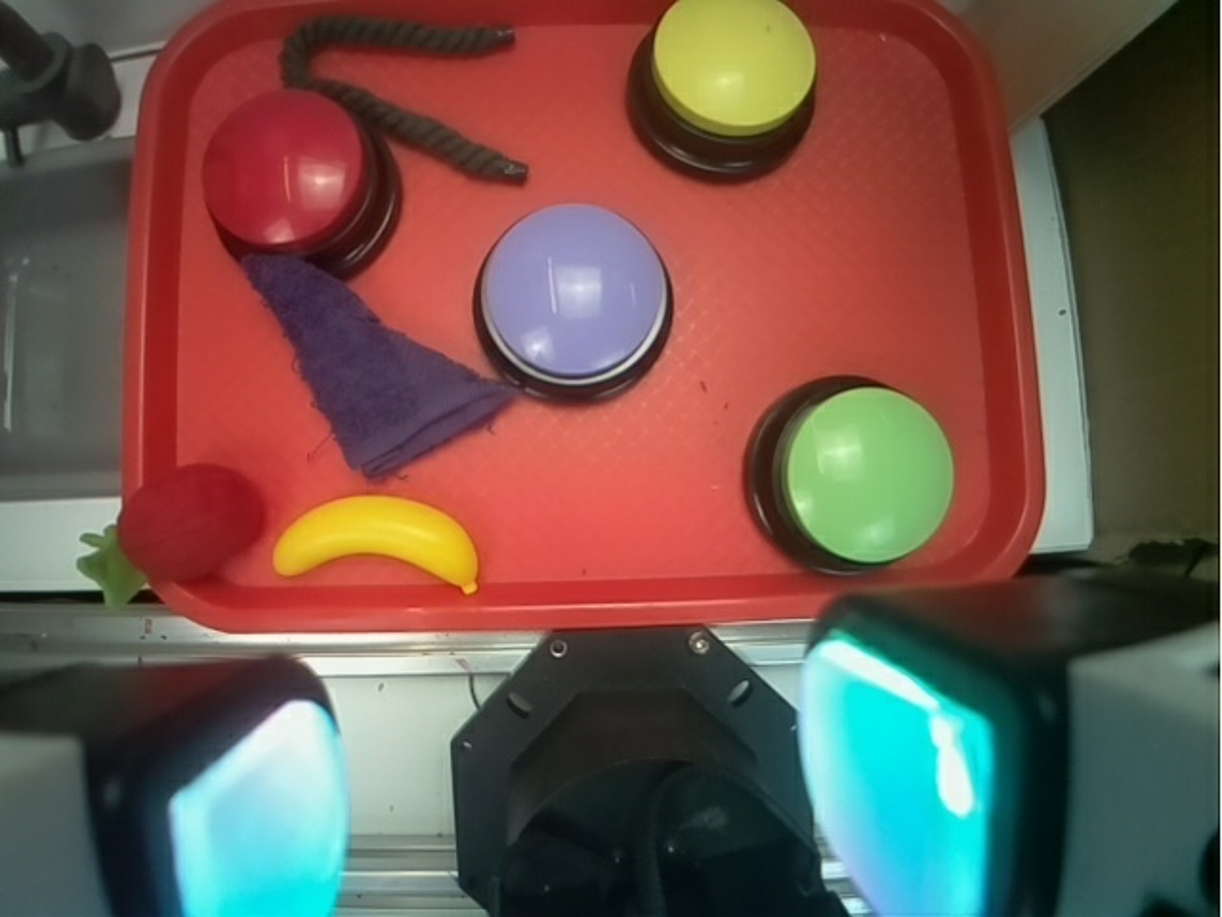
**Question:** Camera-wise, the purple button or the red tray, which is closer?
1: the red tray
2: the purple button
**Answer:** 2: the purple button

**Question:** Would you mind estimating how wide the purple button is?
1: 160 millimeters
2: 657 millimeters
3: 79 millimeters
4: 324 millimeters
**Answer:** 3: 79 millimeters

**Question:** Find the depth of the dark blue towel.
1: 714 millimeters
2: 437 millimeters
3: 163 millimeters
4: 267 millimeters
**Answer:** 4: 267 millimeters

